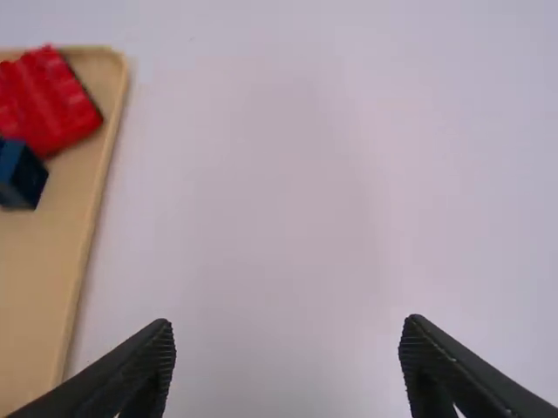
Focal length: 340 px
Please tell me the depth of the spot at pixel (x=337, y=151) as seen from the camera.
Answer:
9.5 inches
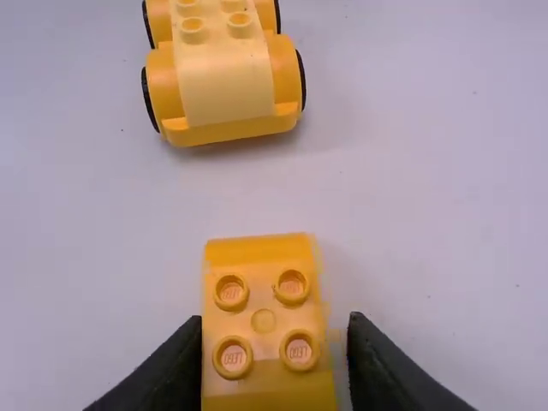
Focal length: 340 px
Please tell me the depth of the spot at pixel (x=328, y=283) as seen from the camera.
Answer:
4.4 inches
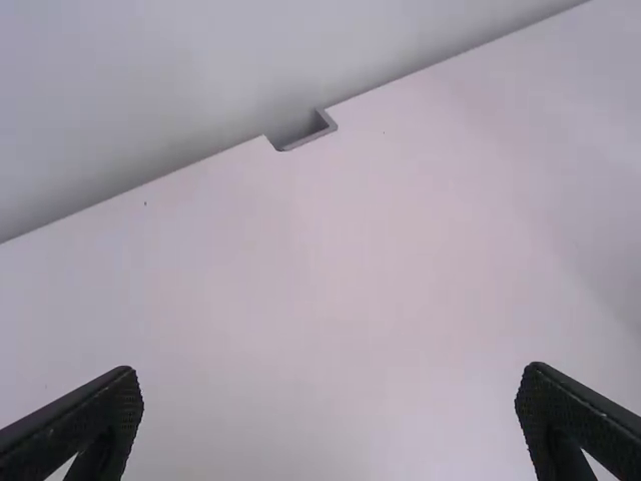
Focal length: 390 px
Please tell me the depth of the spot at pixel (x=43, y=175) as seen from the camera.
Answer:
12.2 inches
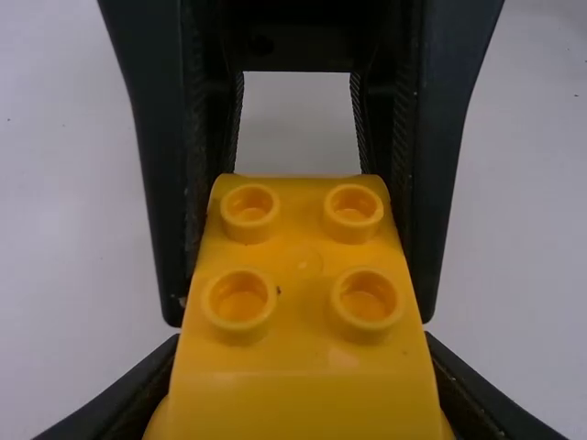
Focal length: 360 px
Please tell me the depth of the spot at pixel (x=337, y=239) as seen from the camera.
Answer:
2.5 inches
